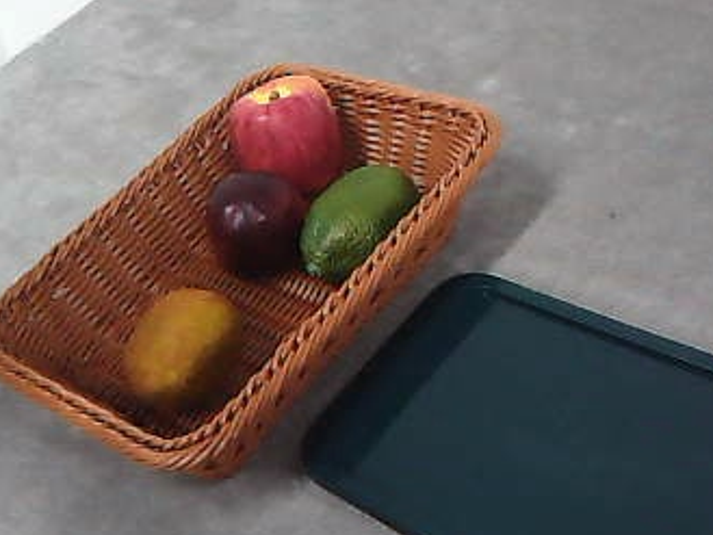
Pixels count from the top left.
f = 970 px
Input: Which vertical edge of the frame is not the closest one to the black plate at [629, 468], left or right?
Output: left
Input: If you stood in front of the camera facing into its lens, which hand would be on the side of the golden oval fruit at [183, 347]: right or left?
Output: right
